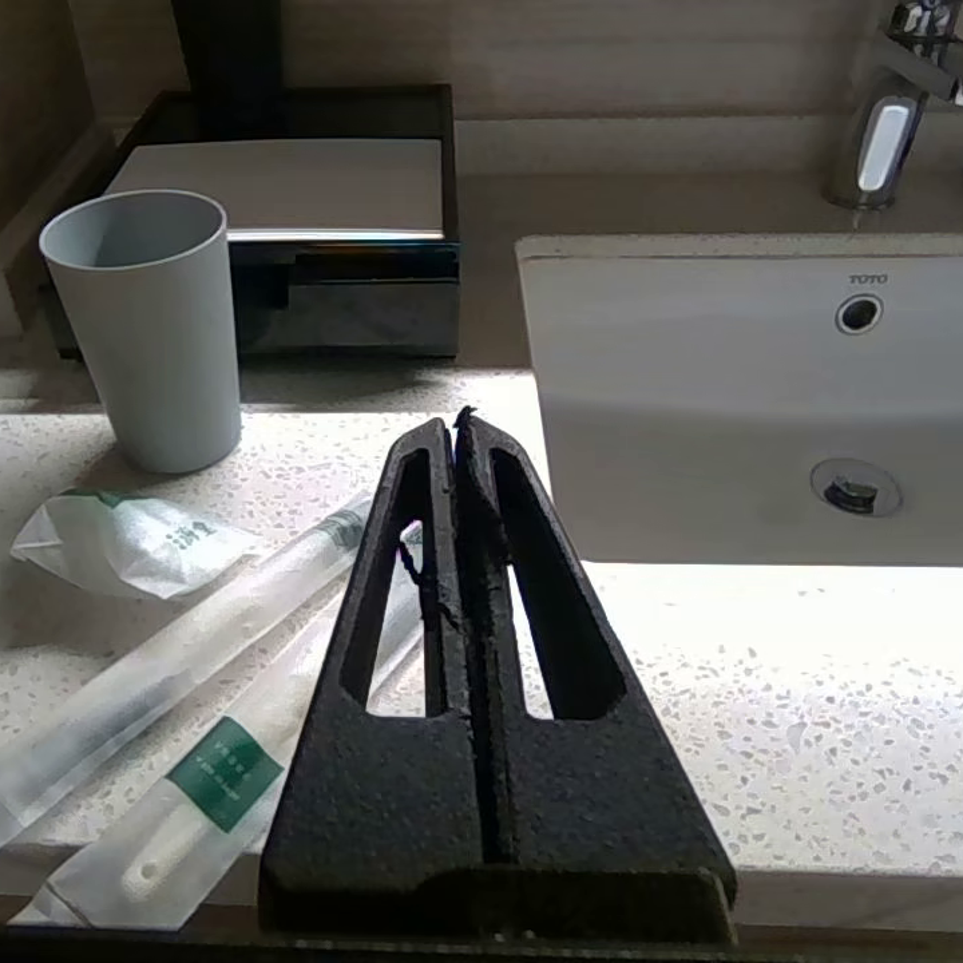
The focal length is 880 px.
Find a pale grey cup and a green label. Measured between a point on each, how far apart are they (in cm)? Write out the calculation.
Pale grey cup: pixel (141, 296), depth: about 33.9 cm
Green label: pixel (224, 773), depth: about 28.6 cm
Offset in the image plane: about 17.4 cm
Depth offset = 33.9 - 28.6 = 5.3 cm
Total distance = sqrt(offset in the image plane^2 + depth offset^2) = sqrt(17.4^2 + 5.3^2) = 18.2 cm
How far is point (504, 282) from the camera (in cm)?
53.3
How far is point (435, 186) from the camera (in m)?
0.483
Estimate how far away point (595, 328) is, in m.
0.620
